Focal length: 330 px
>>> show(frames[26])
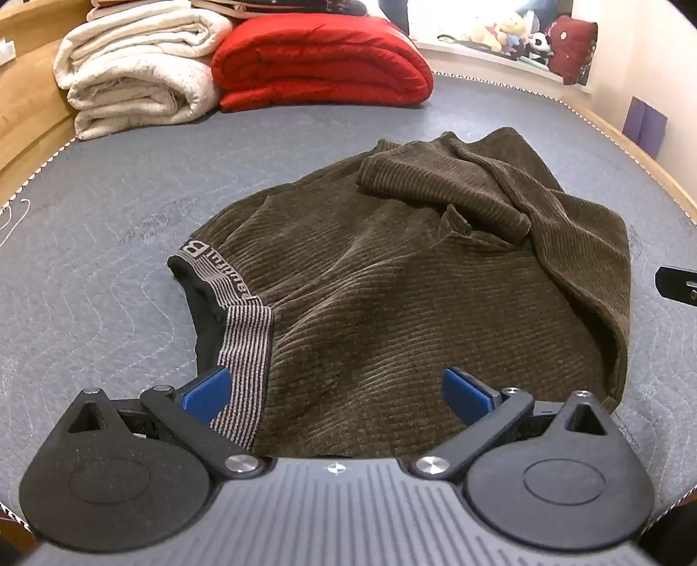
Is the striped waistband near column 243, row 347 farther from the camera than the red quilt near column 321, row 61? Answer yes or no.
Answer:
no
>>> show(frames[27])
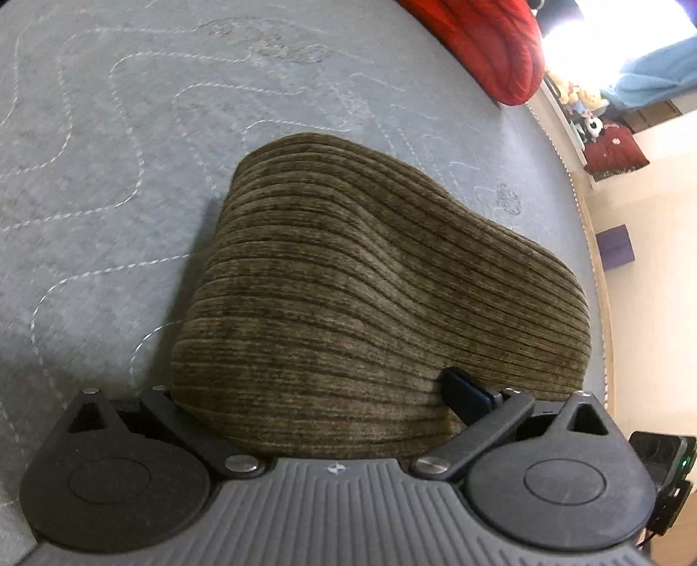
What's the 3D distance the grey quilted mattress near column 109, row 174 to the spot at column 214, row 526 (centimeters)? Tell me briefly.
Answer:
Roughly 16.4 centimeters in a straight line.
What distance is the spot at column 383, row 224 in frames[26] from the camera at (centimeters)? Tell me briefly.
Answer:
Close to 39.7 centimeters.
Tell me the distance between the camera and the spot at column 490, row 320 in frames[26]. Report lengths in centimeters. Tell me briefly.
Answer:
Depth: 31.1 centimeters.
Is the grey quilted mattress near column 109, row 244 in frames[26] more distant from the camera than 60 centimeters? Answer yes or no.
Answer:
no
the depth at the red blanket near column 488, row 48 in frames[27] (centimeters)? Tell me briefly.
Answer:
Close to 55.8 centimeters.
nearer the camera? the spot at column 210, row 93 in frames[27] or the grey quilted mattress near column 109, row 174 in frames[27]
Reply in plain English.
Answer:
Should be the grey quilted mattress near column 109, row 174 in frames[27].
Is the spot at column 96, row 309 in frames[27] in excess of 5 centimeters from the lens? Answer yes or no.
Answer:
yes
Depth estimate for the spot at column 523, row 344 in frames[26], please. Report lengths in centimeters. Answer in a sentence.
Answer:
Its depth is about 29.3 centimeters.
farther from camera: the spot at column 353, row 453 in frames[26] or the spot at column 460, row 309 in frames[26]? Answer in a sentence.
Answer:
That would be the spot at column 460, row 309 in frames[26].
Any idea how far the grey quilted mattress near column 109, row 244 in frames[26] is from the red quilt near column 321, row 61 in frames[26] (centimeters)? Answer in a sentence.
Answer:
It's about 67.1 centimeters.
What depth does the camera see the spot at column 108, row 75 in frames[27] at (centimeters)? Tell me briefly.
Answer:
12.6 centimeters from the camera.
